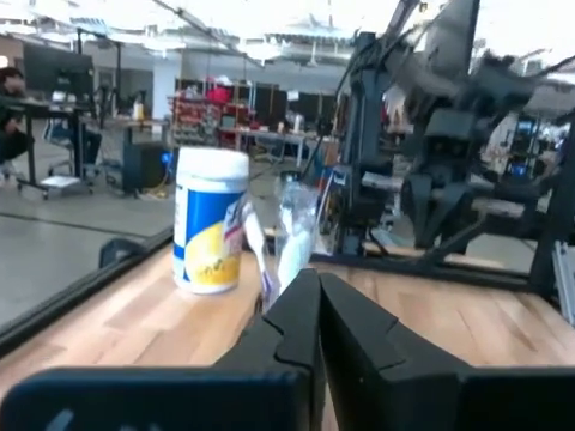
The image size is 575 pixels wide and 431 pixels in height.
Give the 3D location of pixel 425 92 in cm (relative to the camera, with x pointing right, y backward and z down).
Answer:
(17.7, -50.0, -15.8)

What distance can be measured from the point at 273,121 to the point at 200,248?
386.0 cm

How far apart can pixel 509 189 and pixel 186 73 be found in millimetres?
4469

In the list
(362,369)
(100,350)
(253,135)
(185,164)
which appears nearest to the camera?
(362,369)

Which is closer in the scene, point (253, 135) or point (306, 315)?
point (306, 315)

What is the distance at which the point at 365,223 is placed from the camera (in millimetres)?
731

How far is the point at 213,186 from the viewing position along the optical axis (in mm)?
522

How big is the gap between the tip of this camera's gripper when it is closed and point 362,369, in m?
0.044

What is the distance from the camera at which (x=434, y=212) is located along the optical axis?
0.416m

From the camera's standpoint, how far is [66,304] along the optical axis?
1.519 ft

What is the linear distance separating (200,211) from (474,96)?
36.3 centimetres

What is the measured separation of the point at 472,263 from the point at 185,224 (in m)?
0.539

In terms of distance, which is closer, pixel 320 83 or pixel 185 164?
pixel 185 164

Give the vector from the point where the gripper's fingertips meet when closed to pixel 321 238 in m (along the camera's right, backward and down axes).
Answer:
(0.056, -0.638, 0.025)

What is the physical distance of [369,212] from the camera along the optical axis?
2.353 ft

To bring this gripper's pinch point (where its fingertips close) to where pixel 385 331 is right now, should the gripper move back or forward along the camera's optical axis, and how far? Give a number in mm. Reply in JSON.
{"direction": "back", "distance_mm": 39}

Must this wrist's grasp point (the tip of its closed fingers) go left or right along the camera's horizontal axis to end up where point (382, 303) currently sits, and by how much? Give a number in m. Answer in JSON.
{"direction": "right", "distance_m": 0.135}

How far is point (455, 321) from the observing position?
556 mm

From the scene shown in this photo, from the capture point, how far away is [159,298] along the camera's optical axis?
0.523m

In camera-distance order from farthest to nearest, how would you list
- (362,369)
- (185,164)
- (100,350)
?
(185,164)
(100,350)
(362,369)

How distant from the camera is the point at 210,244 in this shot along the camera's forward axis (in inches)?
21.31

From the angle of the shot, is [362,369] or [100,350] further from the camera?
[100,350]

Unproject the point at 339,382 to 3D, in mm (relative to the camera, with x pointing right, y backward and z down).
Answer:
(11, -81, 35)

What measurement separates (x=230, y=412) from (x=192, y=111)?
14.577 feet

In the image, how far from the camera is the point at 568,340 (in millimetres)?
539

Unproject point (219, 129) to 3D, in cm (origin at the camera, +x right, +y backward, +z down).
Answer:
(-74.3, -424.4, -93.7)

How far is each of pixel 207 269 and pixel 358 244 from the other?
1.010 feet
